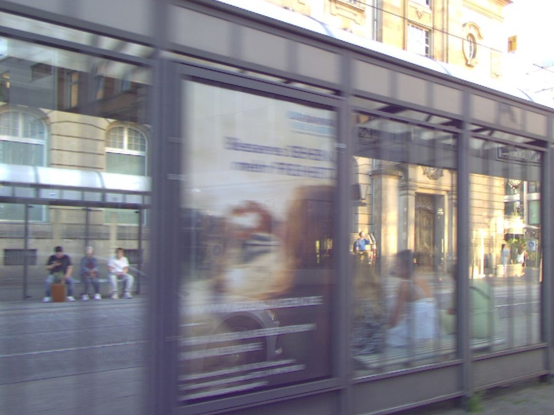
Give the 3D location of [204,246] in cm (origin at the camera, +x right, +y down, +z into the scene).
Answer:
(-42, 21, 277)

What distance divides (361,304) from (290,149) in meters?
1.37

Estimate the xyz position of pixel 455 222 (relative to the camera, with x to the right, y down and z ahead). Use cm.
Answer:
(144, 12, 393)

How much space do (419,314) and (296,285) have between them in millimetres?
1490

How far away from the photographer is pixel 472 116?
415 cm

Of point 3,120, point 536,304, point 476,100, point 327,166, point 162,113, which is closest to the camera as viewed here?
point 3,120

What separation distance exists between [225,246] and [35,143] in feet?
50.7

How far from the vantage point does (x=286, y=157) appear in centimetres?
313

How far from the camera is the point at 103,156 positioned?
685 inches

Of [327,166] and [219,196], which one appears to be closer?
[219,196]

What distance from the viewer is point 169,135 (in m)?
2.60

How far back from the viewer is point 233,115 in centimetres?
291

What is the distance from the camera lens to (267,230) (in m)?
3.01

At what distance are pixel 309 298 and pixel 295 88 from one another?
1.27 meters

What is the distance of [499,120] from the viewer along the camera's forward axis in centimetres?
437

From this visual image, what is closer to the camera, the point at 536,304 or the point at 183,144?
the point at 183,144

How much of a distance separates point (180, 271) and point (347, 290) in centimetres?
119

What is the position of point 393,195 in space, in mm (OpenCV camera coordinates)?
(5656, -554, 23837)

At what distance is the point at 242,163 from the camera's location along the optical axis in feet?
9.56

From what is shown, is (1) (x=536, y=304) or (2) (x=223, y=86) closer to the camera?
(2) (x=223, y=86)

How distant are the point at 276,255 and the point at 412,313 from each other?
1.62 meters

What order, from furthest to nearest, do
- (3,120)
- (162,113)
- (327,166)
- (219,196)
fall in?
(327,166), (219,196), (162,113), (3,120)

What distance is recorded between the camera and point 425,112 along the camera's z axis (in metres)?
3.80
